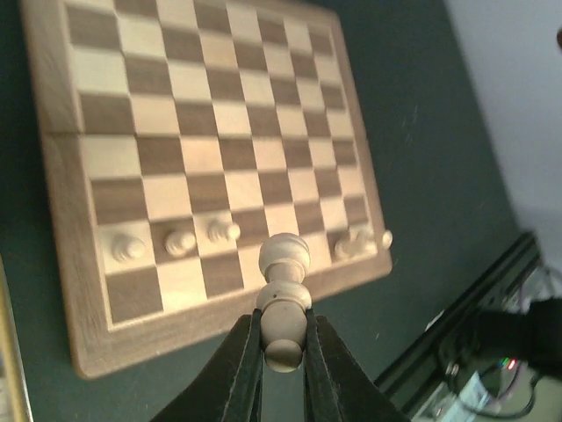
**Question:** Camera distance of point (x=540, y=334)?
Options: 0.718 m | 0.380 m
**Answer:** 0.380 m

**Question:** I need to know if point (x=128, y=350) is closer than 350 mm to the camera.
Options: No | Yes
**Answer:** Yes

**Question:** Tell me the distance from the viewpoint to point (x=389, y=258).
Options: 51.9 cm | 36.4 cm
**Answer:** 36.4 cm

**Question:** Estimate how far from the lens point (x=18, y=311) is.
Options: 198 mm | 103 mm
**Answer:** 198 mm

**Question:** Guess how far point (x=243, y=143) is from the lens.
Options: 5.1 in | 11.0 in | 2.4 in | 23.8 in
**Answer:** 11.0 in

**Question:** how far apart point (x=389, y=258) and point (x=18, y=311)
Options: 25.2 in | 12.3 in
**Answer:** 12.3 in

